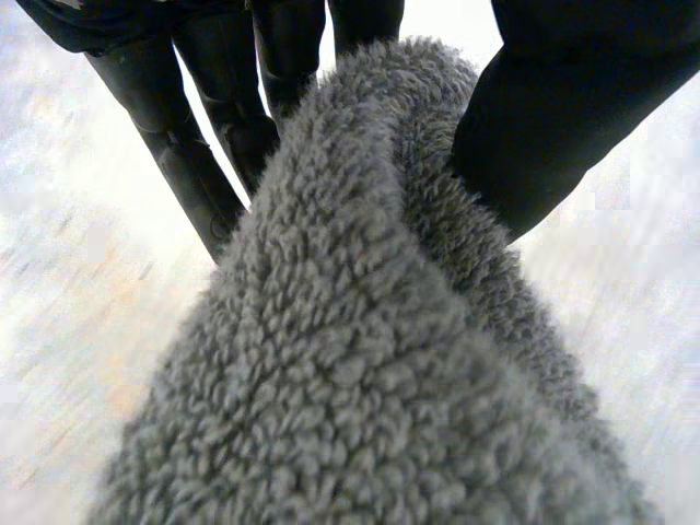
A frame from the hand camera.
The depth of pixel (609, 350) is 57.2 centimeters.
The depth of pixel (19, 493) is 44.1 centimeters.
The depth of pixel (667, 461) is 51.2 centimeters.
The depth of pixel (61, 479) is 45.0 centimeters.
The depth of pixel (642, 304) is 60.9 centimeters.
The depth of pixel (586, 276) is 62.4 centimeters.
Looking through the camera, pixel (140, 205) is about 61.1 centimeters away.
